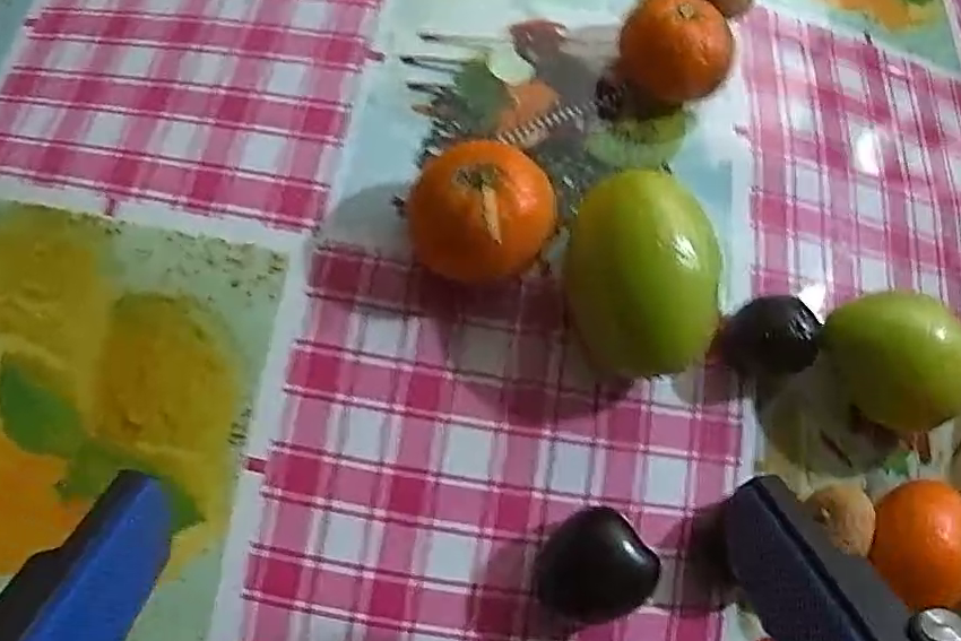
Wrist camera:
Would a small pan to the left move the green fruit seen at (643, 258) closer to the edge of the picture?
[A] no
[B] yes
B

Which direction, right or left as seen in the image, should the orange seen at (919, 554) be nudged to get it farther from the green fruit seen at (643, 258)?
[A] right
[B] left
A

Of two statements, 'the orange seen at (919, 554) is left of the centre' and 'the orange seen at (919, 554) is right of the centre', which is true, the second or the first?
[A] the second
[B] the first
A

